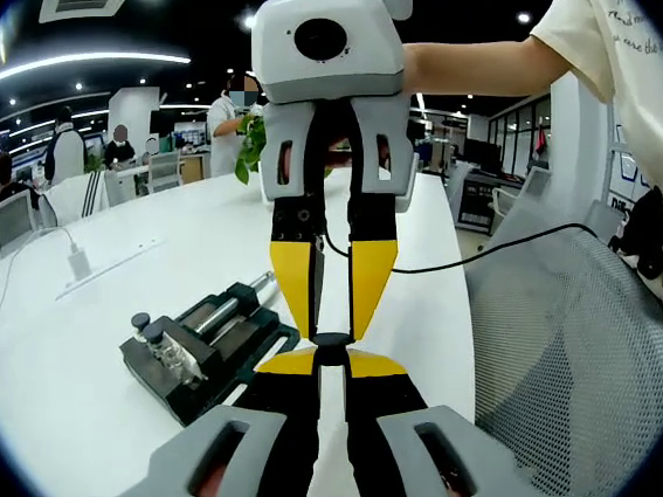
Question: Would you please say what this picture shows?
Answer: It shows grippers with yellow-tipped fingers meeting at a small dark object above a white table in an office.

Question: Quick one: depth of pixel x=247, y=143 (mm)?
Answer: about 688 mm

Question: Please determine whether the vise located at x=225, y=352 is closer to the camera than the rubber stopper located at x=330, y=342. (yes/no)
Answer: no

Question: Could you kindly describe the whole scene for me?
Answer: A wide-angle view shows a white table in a busy office, with a dark vise-like device resting on it. Two grippers with yellow fingertips meet at a small dark object, and a person's arm reaches in behind the upper one. Several people, chairs and a green plant can be seen in the background.

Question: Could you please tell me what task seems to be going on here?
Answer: Handling a small dark object with grippers

